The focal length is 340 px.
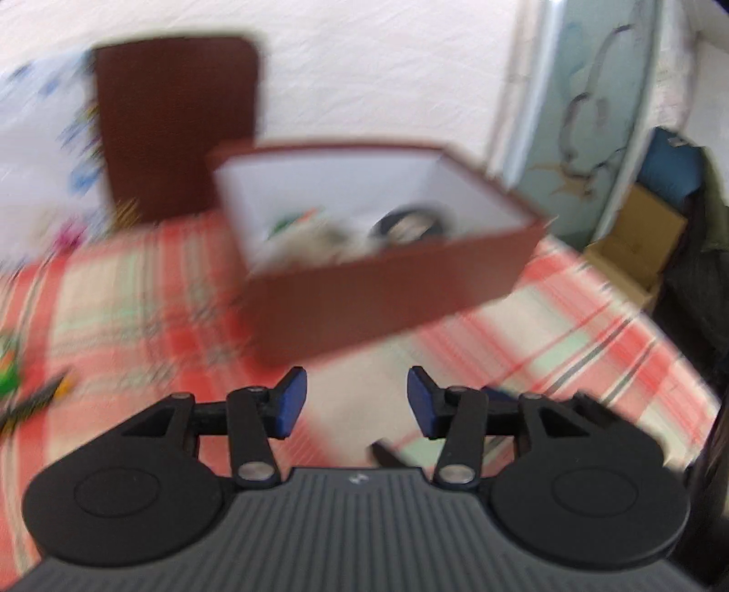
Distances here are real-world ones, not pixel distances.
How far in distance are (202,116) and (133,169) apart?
103 millimetres

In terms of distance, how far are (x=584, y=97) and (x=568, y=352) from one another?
2.579 ft

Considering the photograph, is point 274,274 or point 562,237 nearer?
point 274,274

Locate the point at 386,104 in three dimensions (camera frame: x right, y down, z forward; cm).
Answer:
(4.9, -29.0, 46.4)

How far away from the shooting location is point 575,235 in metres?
1.086

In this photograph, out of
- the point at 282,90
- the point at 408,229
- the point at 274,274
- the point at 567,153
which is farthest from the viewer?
the point at 567,153

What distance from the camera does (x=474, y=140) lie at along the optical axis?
1.952 feet

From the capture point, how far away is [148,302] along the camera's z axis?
0.885 ft

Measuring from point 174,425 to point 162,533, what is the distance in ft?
0.130

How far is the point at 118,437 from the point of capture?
61mm

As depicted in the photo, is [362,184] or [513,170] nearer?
[362,184]

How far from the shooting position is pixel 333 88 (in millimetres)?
409

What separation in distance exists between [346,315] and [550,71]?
730 millimetres

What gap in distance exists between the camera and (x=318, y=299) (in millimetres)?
205

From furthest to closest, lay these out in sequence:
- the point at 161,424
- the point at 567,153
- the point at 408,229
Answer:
the point at 567,153, the point at 408,229, the point at 161,424

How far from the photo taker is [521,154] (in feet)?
2.054

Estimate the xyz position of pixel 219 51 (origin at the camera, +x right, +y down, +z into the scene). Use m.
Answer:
(-0.153, -0.273, 0.289)

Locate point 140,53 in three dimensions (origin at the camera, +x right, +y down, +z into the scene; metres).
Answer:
(-0.232, -0.259, 0.241)

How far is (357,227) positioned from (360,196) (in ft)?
0.124

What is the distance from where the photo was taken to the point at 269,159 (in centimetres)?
30.5

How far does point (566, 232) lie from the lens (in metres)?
1.025

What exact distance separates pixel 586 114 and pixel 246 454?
41.63 inches

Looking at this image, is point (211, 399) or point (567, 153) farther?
point (567, 153)
